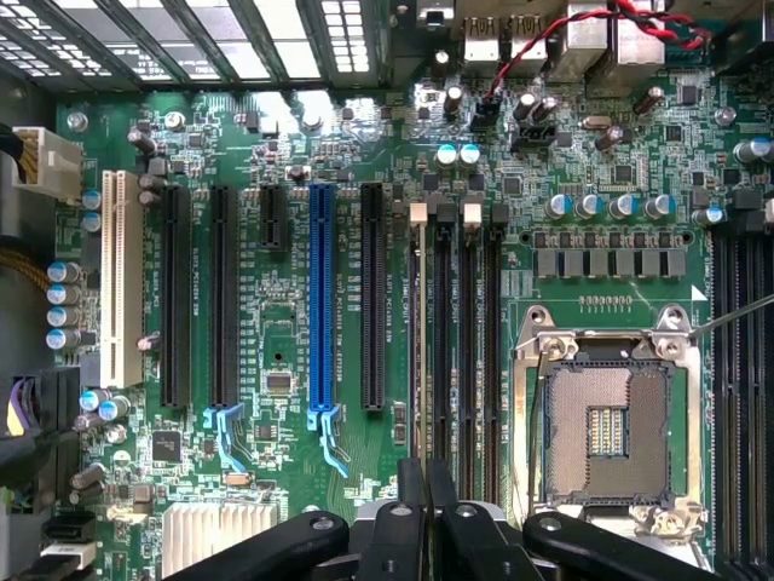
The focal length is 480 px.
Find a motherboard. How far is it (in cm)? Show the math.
Location: (318, 287)
Opposite edges: (52, 331), (710, 316)
Size in the image = √((710 - 52)² + (331 - 316)²) = 658 px
Actual size ≈ 27.0 cm
Depth = focal length × actual size / size in the image = 480 × 27.0 / 658 = 19.7 cm
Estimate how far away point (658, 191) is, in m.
0.195
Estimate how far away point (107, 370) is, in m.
0.185
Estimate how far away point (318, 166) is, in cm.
19.9
